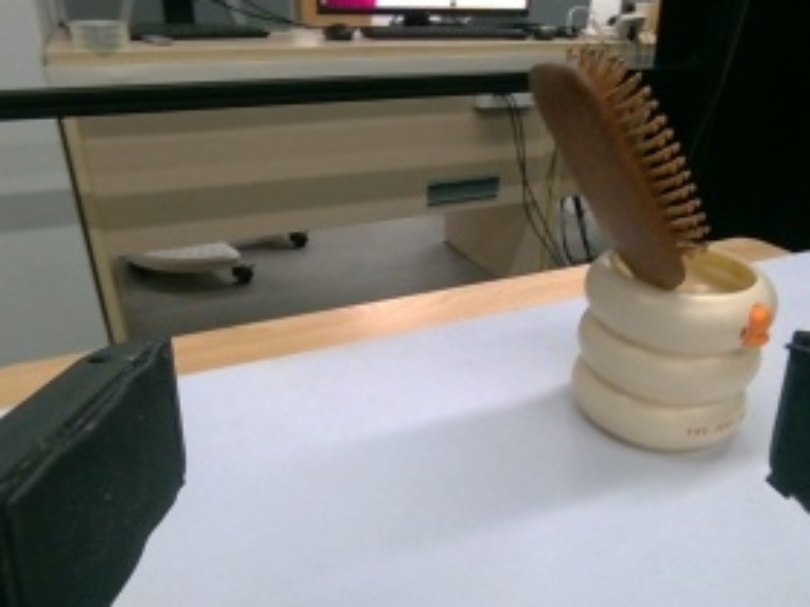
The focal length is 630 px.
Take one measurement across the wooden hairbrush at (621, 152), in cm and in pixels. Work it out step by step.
True span: about 12.2 cm
Opposite edges: (572, 54), (684, 278)
Span in pixels = sqrt((684 - 572)^2 + (278 - 54)^2) = 250 px
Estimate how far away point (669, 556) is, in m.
0.299
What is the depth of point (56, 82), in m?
1.163
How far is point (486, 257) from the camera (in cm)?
210.4
